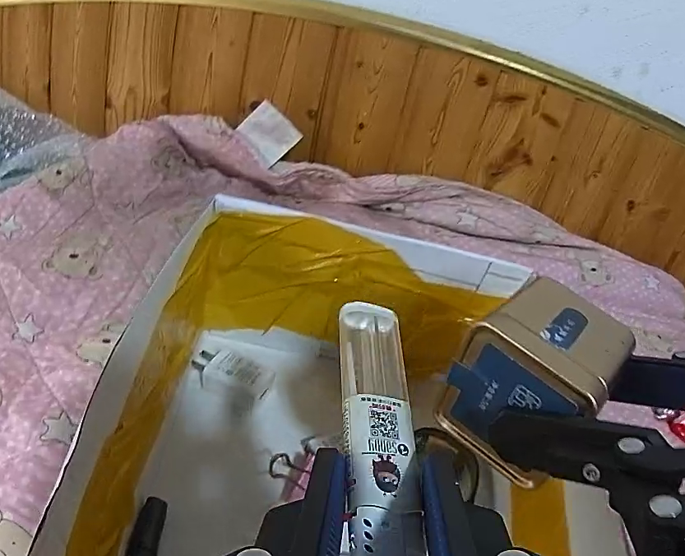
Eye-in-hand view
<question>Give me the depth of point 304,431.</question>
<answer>Point 304,431 appears at a camera distance of 327mm.</answer>
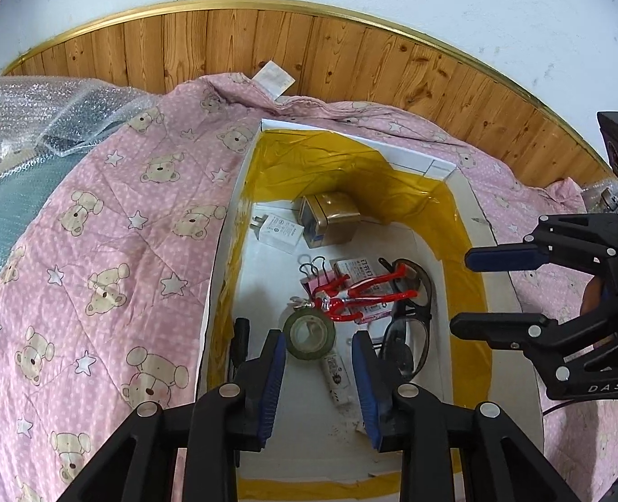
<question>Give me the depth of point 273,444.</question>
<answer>Point 273,444 appears at a camera distance of 190mm.</answer>
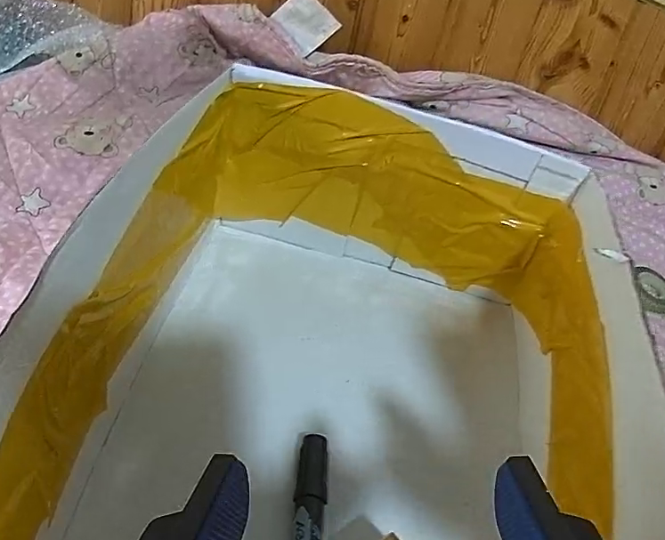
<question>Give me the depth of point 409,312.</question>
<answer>Point 409,312 appears at a camera distance of 350mm.</answer>
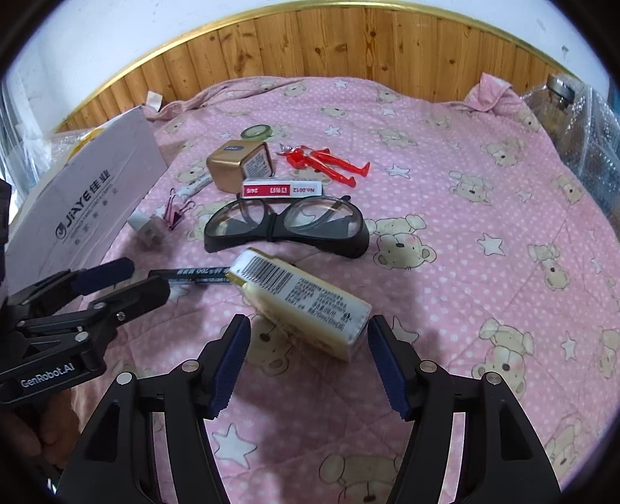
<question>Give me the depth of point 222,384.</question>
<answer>Point 222,384 appears at a camera distance of 73mm.</answer>
